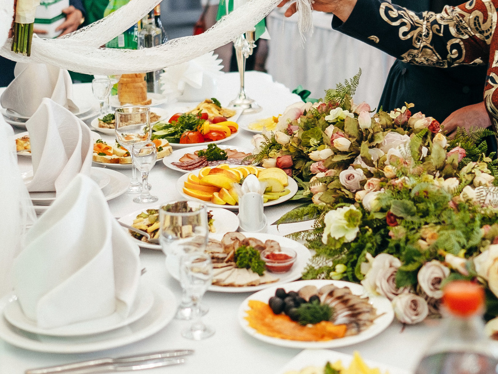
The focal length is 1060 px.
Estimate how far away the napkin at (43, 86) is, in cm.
295.0
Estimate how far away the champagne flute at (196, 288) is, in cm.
159.7
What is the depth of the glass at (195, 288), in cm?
159.7
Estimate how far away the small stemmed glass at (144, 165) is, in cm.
225.6
